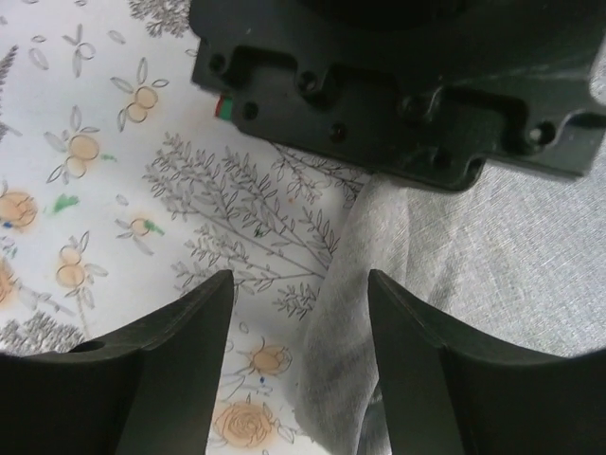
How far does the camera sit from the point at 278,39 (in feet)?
0.234

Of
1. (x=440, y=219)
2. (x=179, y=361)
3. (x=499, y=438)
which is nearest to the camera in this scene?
(x=499, y=438)

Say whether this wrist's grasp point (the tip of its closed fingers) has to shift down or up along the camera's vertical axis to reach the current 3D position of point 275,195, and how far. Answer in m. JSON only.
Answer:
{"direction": "up", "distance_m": 0.036}

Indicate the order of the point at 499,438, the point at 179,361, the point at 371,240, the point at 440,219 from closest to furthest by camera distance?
the point at 499,438 → the point at 179,361 → the point at 371,240 → the point at 440,219

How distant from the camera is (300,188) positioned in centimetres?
17.4

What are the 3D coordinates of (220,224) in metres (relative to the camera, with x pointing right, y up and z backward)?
(-0.039, 0.004, -0.176)

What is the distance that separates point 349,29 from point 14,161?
173 mm

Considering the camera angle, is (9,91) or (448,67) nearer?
(448,67)

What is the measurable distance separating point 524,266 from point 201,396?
16.3cm

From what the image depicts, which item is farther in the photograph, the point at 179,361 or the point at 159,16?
the point at 159,16

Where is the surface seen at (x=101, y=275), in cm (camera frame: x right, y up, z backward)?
(-9.7, -2.1, -17.8)

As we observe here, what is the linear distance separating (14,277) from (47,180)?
0.165 ft

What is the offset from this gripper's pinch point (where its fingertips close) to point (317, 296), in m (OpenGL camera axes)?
(0.008, -0.012, -0.034)

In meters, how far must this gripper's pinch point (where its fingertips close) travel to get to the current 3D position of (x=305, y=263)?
0.031

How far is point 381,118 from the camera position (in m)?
0.070

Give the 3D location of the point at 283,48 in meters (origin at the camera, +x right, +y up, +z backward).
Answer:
(-0.004, 0.035, -0.071)

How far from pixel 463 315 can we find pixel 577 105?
0.149m

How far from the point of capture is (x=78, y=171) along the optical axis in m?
0.169

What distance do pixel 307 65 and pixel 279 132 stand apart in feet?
0.048

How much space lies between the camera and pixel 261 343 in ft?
0.610

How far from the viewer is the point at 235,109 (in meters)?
0.082

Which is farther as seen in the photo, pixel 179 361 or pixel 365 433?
pixel 365 433

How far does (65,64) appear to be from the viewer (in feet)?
0.531

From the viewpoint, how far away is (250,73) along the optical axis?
3.13 inches

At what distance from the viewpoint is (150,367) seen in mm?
70

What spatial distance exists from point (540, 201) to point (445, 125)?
14.4cm

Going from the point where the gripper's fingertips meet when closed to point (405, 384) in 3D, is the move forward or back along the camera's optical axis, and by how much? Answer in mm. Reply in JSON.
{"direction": "back", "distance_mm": 55}
